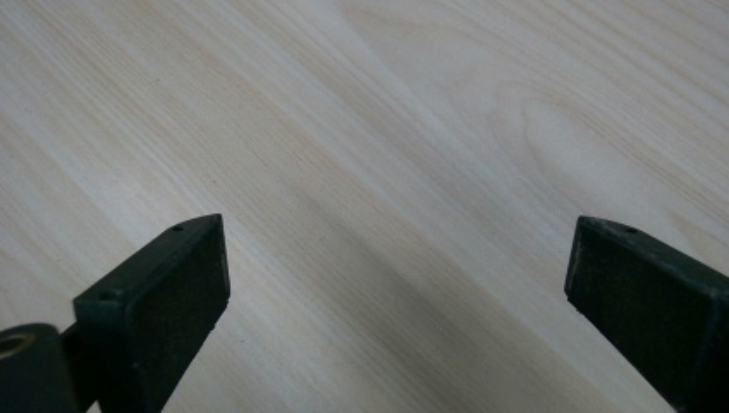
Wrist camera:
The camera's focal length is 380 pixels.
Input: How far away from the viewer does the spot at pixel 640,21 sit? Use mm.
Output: It's 154 mm away.
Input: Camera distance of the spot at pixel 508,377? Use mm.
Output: It's roughly 133 mm from the lens.
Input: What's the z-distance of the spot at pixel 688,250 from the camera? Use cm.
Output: The depth is 13.8 cm.
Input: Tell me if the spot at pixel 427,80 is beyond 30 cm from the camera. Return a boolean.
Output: false
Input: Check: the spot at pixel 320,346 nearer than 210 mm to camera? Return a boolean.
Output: true
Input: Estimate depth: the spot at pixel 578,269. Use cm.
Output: 8.9 cm from the camera.
